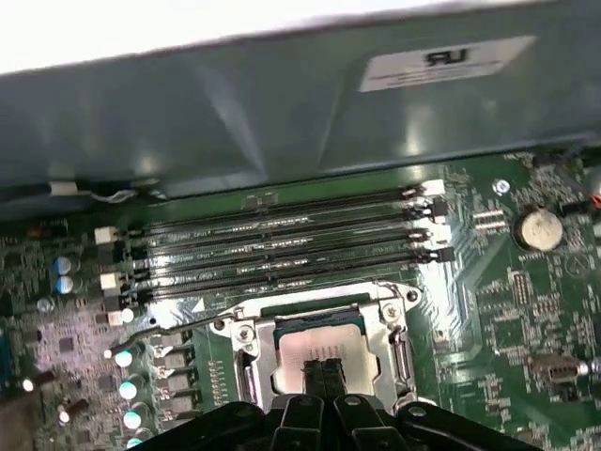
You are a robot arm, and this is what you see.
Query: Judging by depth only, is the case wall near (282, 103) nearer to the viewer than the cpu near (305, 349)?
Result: Yes.
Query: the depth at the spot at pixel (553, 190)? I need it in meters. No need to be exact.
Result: 0.18m.
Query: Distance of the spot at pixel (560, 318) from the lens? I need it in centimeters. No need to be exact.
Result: 18cm.
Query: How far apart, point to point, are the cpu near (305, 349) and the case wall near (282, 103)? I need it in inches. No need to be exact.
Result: 5in.
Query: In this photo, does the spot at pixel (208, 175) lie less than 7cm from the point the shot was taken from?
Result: No.
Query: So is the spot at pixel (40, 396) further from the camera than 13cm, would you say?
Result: Yes.
